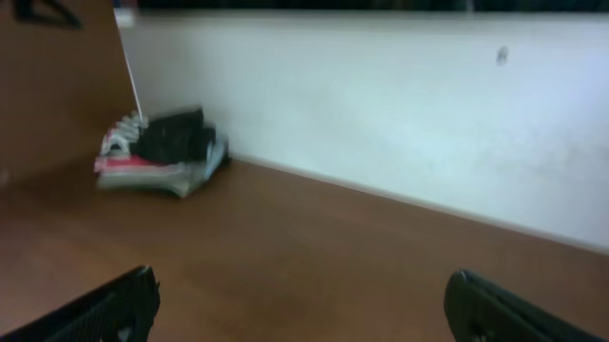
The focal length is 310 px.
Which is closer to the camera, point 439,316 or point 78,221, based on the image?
point 439,316

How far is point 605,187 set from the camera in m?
0.544

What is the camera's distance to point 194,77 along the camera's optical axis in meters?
0.897

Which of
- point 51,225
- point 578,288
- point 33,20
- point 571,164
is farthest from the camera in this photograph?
point 51,225

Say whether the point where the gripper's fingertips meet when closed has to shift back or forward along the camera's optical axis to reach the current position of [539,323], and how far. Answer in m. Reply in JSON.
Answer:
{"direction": "back", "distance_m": 0.034}

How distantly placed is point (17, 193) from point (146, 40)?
0.533 m

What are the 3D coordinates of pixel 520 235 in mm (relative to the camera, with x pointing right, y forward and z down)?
(441, 618, 132)

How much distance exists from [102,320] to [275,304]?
442mm

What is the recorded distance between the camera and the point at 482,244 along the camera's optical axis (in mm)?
593

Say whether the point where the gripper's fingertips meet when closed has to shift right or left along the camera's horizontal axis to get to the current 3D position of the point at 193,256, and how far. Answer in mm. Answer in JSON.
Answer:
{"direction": "left", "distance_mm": 199}

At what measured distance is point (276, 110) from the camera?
0.811 meters

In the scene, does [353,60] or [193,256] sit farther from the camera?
[353,60]

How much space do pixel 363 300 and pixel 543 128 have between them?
17.42 inches

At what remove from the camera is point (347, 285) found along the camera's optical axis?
1.662 ft

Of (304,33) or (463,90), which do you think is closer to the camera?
(463,90)

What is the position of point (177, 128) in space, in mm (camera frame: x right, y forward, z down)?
(-322, 798, -107)

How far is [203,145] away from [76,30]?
1.666ft

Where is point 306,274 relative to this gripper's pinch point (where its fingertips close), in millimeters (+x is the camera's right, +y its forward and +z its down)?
(9, 435, 144)

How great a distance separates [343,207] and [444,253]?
0.739ft

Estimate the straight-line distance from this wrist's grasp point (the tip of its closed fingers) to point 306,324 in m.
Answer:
0.399

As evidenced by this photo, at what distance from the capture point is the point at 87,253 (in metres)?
0.572

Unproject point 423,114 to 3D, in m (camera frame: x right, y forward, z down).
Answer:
(0.253, 0.637, -0.115)

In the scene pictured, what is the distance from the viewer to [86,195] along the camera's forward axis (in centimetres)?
74.6

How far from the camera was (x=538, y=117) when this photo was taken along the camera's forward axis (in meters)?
0.544

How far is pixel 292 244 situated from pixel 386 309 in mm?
206

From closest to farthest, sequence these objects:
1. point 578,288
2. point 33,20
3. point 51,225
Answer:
1. point 33,20
2. point 578,288
3. point 51,225

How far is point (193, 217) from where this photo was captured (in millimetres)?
673
